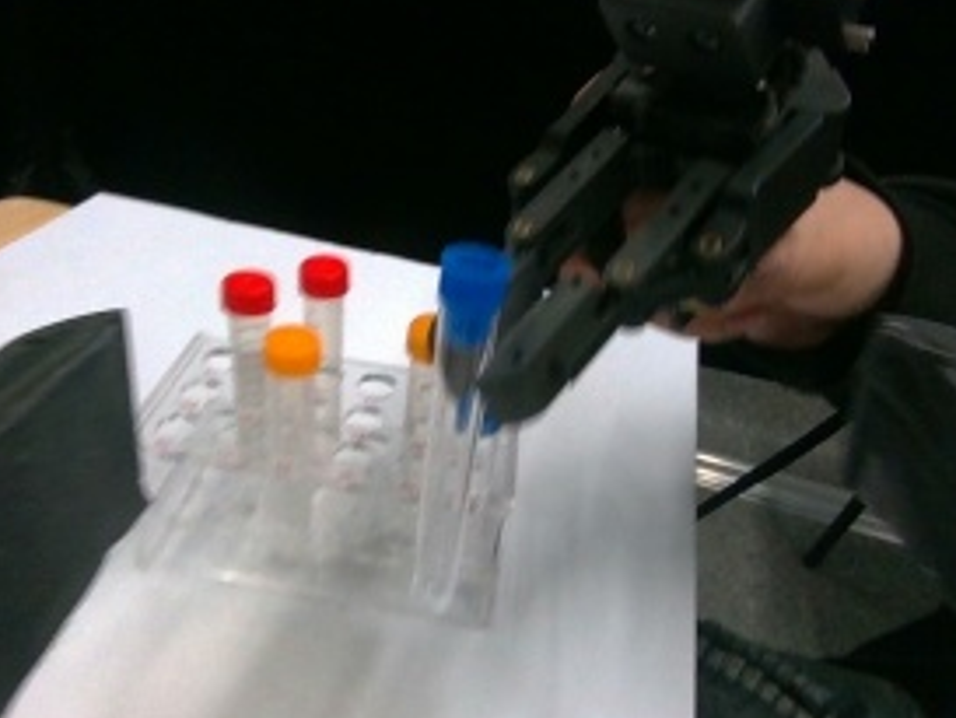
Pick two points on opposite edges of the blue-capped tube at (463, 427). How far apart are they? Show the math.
Real size ~ 1.7 cm
Endpoints: (427, 423), (490, 430)
Size in pixels = sqrt((490 - 427)**2 + (430 - 423)**2) = 63 px
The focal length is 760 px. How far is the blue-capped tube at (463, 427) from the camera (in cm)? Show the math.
Depth = focal length * real size / size in pixels = 760 * 1.7 / 63 = 20.5 cm
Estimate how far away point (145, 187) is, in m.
1.424
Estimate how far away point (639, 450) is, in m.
0.424
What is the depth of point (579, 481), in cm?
39.8
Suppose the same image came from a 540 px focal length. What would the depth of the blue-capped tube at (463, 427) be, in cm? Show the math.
Depth = focal length * real size / size in pixels = 540 * 1.7 / 63 = 14.6 cm
